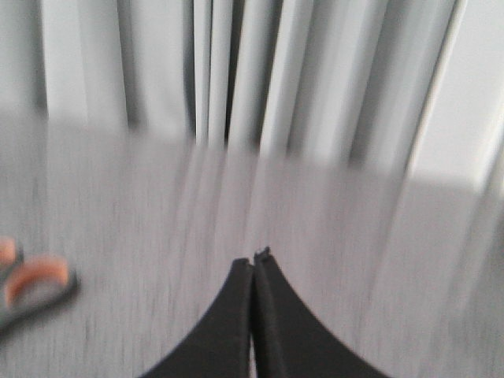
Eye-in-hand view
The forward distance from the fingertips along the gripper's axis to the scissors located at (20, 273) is 0.124 m.
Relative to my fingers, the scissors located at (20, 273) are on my left.
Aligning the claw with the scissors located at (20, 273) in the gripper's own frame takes 0.155 m left and 0.077 m down.
